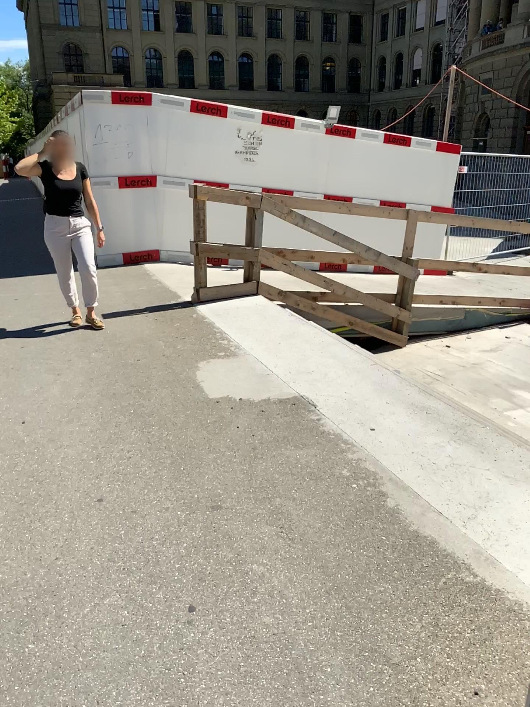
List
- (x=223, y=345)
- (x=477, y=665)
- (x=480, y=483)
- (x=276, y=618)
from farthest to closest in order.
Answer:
(x=223, y=345)
(x=480, y=483)
(x=276, y=618)
(x=477, y=665)

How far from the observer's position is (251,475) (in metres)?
2.63

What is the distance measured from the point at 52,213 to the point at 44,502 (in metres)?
2.98

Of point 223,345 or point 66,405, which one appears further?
point 223,345

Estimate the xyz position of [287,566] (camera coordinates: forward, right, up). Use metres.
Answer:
(2.04, 0.07, -0.74)

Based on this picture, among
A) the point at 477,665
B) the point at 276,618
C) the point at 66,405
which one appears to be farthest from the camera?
the point at 66,405

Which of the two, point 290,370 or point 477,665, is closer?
point 477,665

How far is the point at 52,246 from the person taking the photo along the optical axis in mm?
4824

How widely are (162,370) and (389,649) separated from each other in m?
2.55

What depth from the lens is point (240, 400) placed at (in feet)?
11.2

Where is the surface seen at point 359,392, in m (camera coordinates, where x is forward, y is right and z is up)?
(3.45, 0.54, -0.24)

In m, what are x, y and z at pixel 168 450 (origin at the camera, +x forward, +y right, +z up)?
(2.87, -0.47, -0.48)

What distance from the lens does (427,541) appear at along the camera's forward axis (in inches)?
84.9

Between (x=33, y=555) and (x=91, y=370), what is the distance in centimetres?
193

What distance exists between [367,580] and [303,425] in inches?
46.4

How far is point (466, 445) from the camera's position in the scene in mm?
2822

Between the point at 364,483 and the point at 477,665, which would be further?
the point at 364,483

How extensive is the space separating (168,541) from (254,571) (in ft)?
1.21

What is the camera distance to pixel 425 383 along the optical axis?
3.55 m

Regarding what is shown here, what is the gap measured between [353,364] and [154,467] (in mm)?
1655

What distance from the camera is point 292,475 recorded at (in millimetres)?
2617

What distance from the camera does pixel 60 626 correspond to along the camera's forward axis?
5.94 feet

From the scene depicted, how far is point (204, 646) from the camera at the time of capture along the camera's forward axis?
1724 millimetres
